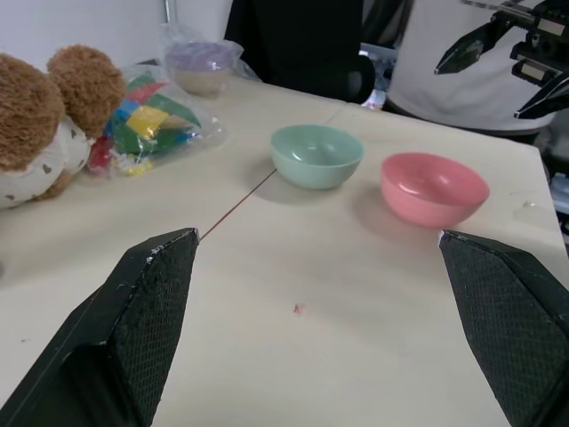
what depth is point <116, 73> at
(in centimeters) No need to be exact. Return JSON.
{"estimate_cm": 37}

what depth is point <154, 271> at
(in centimeters) No need to be exact. Return JSON.
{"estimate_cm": 7}

what depth is point <160, 335> at
(in centimeters) No need to be exact. Return JSON.
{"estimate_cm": 7}

